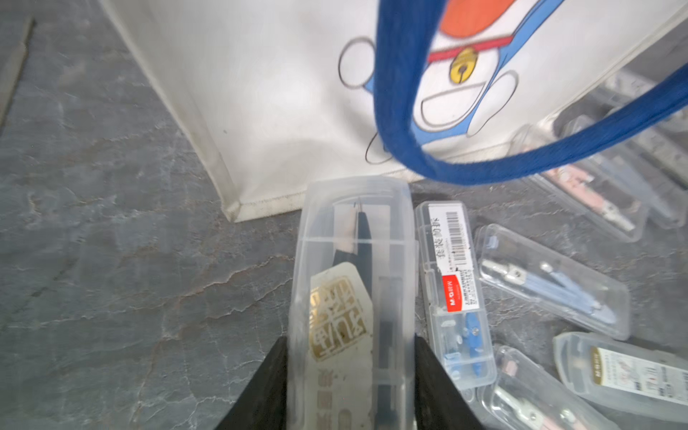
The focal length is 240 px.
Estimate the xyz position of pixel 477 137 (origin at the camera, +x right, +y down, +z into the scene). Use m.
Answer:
(0.110, -0.061, 0.208)

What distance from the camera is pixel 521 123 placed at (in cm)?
22.0

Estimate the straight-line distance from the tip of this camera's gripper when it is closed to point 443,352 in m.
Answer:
0.113

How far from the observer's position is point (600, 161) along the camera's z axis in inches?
9.45

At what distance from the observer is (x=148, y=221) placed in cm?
16.4

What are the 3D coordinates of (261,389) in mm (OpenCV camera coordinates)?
(-25, 48, 69)

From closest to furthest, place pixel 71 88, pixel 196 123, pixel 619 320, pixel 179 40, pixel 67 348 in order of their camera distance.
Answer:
pixel 179 40, pixel 196 123, pixel 67 348, pixel 71 88, pixel 619 320

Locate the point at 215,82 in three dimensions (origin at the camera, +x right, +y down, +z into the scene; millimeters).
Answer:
(-52, -47, 93)

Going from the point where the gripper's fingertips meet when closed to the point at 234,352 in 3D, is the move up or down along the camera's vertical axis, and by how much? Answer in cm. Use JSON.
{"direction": "down", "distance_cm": 3.5}

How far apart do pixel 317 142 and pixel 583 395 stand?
0.890ft

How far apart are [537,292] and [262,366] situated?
0.224 meters

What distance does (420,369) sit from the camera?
74 millimetres

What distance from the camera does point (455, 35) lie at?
123mm

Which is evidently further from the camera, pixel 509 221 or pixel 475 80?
pixel 509 221

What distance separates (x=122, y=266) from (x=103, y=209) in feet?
0.127

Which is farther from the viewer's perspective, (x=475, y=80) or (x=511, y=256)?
(x=511, y=256)

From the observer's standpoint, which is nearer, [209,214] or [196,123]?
[196,123]

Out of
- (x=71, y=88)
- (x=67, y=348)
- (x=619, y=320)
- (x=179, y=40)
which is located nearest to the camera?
(x=179, y=40)

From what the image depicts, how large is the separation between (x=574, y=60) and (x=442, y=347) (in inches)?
8.63

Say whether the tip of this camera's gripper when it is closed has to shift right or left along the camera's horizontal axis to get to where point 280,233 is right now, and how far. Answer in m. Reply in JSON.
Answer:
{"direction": "left", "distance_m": 0.051}

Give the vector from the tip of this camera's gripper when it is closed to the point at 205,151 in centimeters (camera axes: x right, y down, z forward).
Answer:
(-6.5, -7.6, 1.2)

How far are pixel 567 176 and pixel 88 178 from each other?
0.382 metres

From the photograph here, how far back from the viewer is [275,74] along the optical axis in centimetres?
10.4

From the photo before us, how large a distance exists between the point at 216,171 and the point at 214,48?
5.4cm

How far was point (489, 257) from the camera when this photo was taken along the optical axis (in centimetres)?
20.1

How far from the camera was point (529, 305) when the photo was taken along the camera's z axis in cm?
19.9

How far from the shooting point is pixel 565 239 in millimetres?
218
